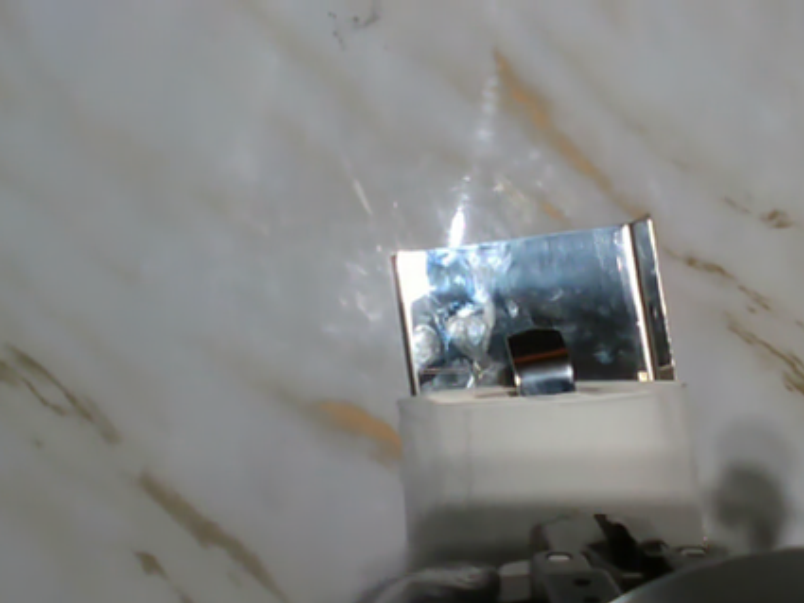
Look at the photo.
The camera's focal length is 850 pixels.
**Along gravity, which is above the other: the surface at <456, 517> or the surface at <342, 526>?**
the surface at <456, 517>

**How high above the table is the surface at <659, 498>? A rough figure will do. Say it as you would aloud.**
ten centimetres

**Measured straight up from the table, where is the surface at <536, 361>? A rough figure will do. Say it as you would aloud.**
eight centimetres

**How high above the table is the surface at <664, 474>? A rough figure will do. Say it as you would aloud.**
ten centimetres

